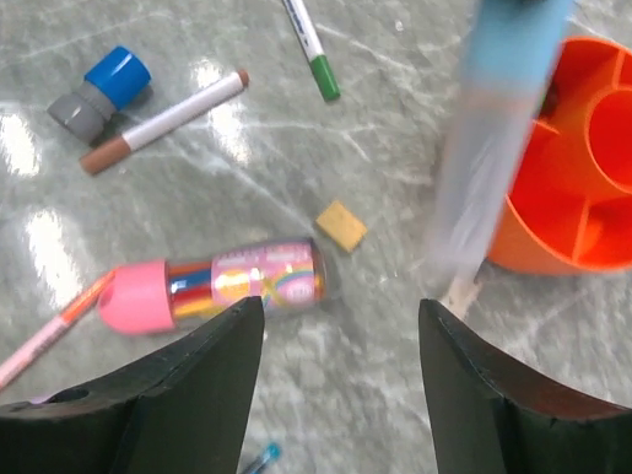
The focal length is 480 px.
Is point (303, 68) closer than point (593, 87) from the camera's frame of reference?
No

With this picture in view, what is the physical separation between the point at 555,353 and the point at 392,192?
0.183 metres

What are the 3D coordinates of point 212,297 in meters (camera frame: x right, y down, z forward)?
(-0.060, 0.036, 0.288)

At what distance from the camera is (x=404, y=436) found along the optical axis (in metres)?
0.337

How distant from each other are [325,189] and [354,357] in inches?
4.78

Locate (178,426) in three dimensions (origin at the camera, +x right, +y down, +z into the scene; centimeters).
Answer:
(-2.3, 3.2, 8.3)

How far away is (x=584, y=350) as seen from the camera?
1.219 feet

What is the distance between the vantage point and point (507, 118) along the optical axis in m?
0.135

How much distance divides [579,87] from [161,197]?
296 millimetres

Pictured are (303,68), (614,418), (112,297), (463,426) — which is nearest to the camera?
(614,418)

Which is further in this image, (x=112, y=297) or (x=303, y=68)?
(x=303, y=68)

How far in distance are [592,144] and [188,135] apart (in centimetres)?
27.2

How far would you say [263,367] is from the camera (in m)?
0.326

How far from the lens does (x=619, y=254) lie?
303 mm

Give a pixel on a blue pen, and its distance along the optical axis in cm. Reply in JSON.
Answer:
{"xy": [500, 118], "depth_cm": 13.6}

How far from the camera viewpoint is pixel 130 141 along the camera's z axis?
0.321 m

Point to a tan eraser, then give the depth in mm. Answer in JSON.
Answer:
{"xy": [340, 222], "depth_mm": 336}

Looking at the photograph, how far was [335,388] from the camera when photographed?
1.093ft

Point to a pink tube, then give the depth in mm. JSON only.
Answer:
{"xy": [217, 281], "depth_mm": 289}

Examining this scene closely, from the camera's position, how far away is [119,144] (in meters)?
0.319
